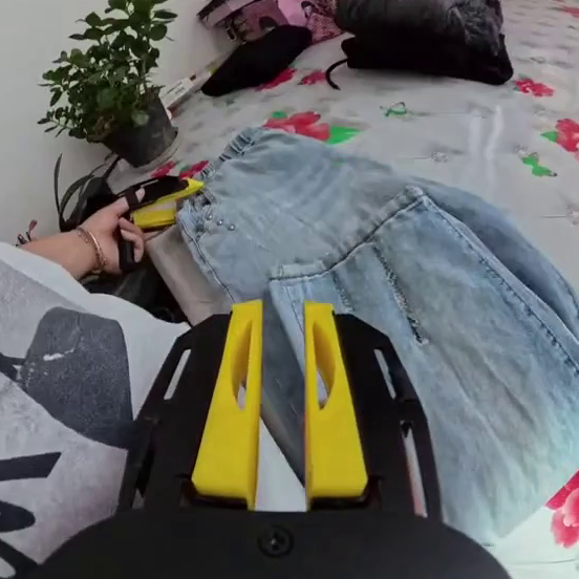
How far does the camera sit from the potted plant (cm)? Round it. Write numbers in words.
Answer:
fifty centimetres
